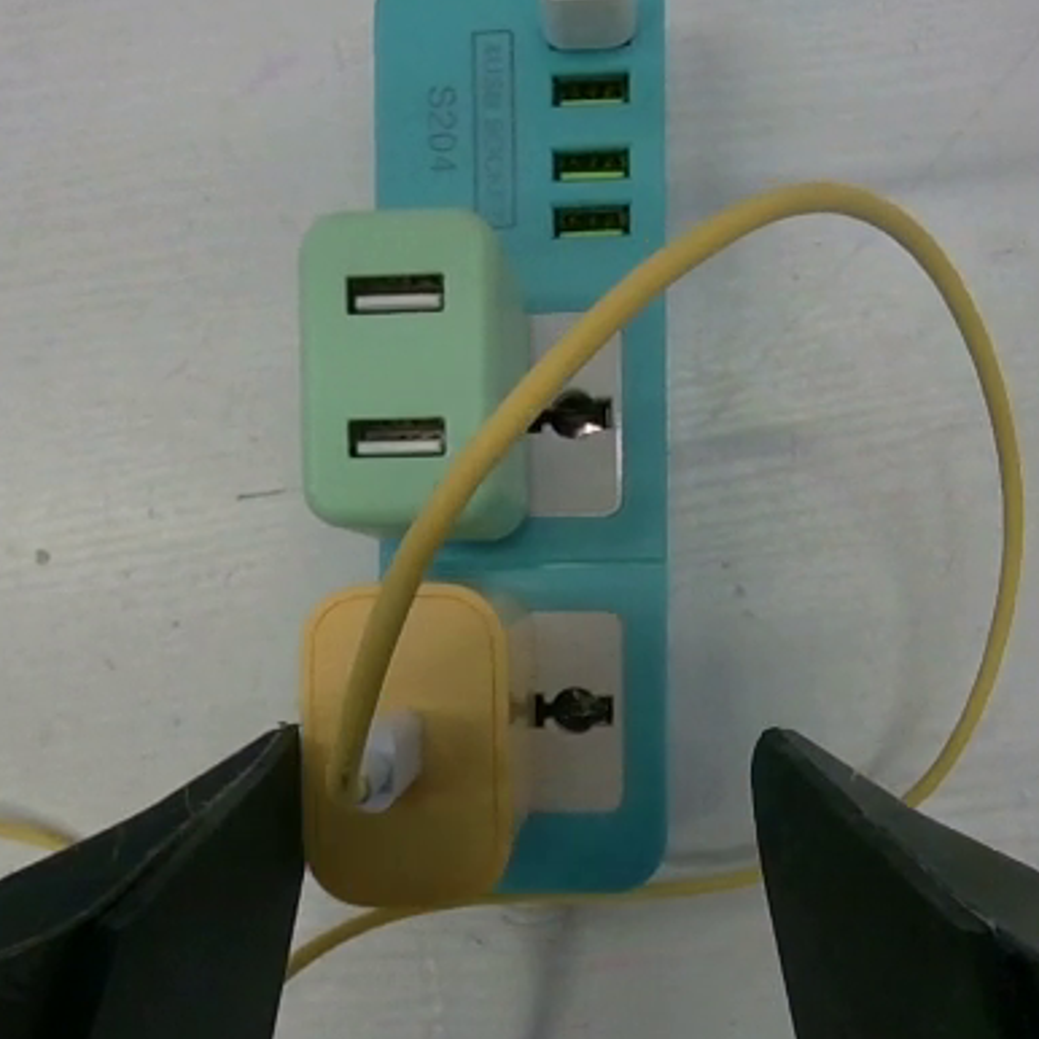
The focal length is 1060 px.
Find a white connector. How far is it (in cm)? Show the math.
Pixel: (588, 28)
Edges: (542, 9), (636, 9)
Apparent size = 636 - 542 = 94 px
Actual size ≈ 1.5 cm
Distance = focal length * actual size / apparent size = 1060 * 1.5 / 94 = 16.9 cm
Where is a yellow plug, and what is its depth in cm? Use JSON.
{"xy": [440, 843], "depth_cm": 13.3}
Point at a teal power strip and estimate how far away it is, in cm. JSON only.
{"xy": [515, 130], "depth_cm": 17.1}
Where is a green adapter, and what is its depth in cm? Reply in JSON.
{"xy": [415, 337], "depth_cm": 13.8}
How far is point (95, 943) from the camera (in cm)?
7.9
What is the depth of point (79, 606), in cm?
21.5
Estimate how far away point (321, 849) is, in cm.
13.6
